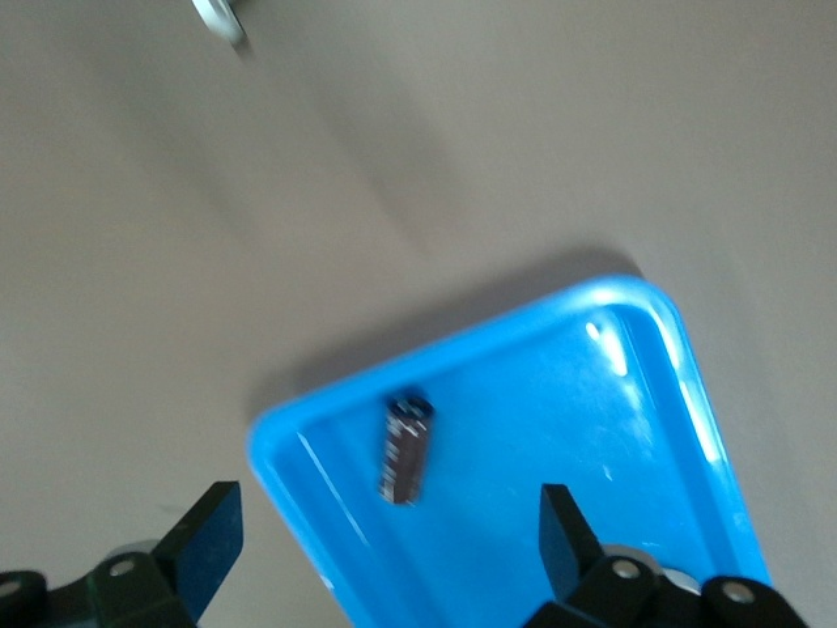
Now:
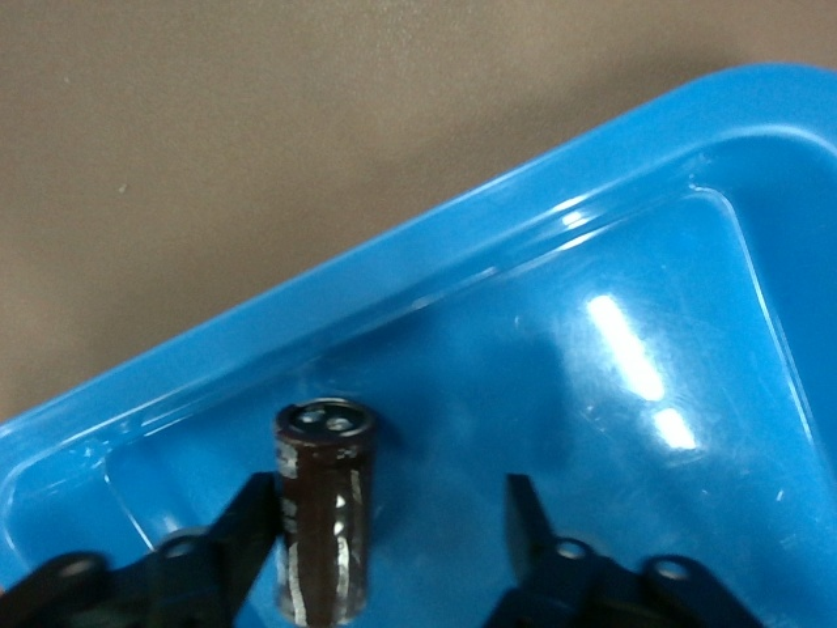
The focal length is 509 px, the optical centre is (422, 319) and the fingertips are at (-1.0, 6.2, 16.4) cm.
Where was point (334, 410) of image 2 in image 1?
[416, 405]
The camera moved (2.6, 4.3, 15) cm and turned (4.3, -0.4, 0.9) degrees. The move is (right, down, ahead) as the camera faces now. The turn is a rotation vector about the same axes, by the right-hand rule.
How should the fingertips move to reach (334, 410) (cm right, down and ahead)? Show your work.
Match in image 1: (416, 405)
Lens distortion: small
With the camera's turn undone = (416, 405) rotated by (-4.3, 0.4, -0.9) degrees = (421, 445)
Parallax in x = 421 - 334 = 87 px
Pixels from centre = 421 - 422 = -1 px
Depth = (focal length × move right - pixels from centre × move ahead) / parallax = (509 × 2.6 - (-1) × 15) / 87 = (1323.4 - (-15)) / 87 = 1338.4 / 87 = 15.4 cm
Right of the camera = (x - centre x) × depth / focal length = (334 - 422) × 15.4 / 509 = -2.7 cm
Down from the camera = (y - centre y) × depth / focal length = (410 - 319) × 15.4 / 509 = 2.8 cm
From the fingertips = (right, down, depth) - fingertips = (-2.7, 2.8, 15.4) - (-1.0, 6.2, 16.4) = (-1.7, -3.4, -1.0) cm
Between the fingers? no
